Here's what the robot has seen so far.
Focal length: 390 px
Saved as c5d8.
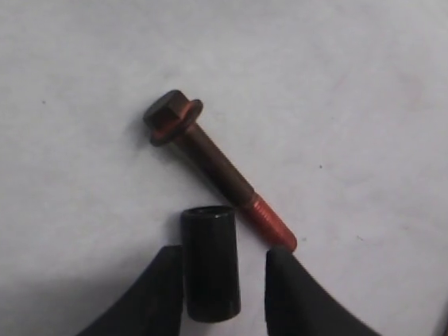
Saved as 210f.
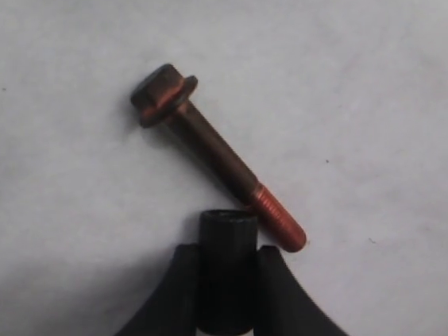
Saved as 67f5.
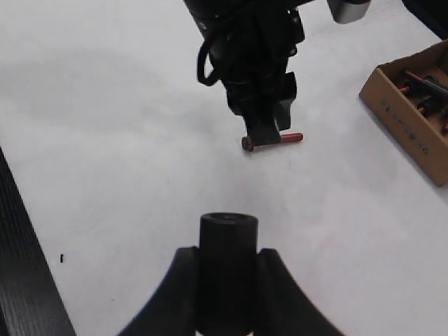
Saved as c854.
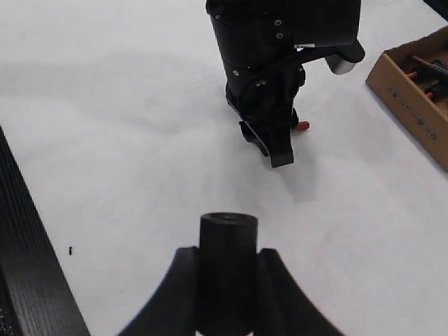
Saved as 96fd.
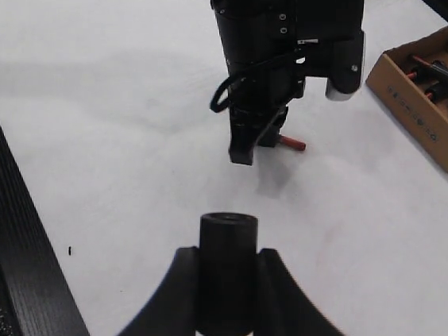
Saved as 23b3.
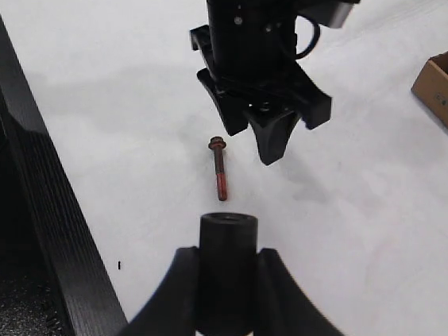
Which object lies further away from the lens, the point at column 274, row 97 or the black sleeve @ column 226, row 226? point at column 274, row 97
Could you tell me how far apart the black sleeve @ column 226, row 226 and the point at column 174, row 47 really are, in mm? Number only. 471
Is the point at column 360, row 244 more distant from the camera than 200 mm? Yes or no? Yes.
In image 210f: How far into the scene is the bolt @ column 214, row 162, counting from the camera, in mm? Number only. 116
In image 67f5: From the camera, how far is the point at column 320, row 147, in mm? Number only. 464
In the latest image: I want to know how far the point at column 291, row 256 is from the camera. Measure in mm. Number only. 390
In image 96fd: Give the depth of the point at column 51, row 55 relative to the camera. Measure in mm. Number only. 484
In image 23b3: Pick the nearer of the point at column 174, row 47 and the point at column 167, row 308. point at column 167, row 308
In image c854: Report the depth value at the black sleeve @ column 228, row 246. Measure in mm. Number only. 107
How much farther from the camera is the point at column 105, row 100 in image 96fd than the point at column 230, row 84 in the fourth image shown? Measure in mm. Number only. 113
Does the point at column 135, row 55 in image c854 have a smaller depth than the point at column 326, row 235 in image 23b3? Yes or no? No.
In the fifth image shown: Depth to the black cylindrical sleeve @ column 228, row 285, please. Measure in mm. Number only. 106
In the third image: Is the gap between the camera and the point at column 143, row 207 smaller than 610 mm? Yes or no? Yes.
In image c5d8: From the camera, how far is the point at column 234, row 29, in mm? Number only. 141
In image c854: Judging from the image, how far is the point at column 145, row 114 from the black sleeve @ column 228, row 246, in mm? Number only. 369
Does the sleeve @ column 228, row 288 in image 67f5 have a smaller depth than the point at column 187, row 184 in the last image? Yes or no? Yes.
